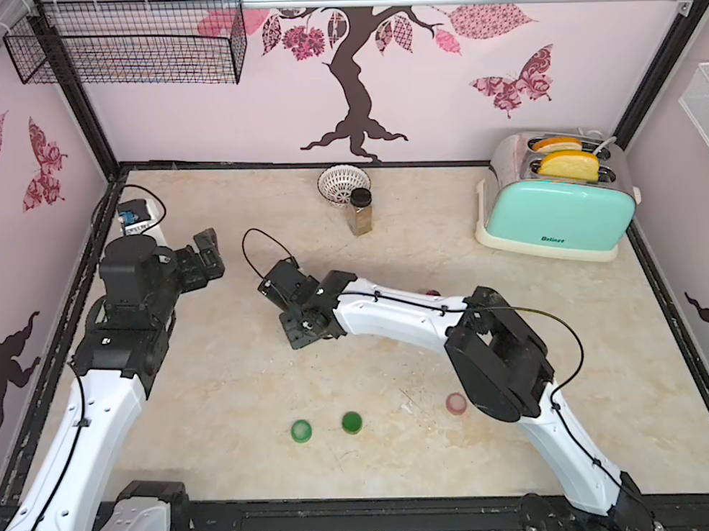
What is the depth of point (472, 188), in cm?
117.1
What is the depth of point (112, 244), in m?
0.600
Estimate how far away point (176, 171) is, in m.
1.240
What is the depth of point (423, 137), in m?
1.230
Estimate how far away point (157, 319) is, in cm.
61.3
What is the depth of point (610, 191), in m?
0.947
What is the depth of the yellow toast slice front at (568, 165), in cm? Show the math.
Opposite edges: (537, 165), (599, 165)
Actual size ≈ 10.7 cm
Size in pixels = 599 − 537 = 62 px
Focal length ≈ 520 px
Depth = focal length × actual size / size in pixels = 520 × 10.7 / 62 = 89.7 cm
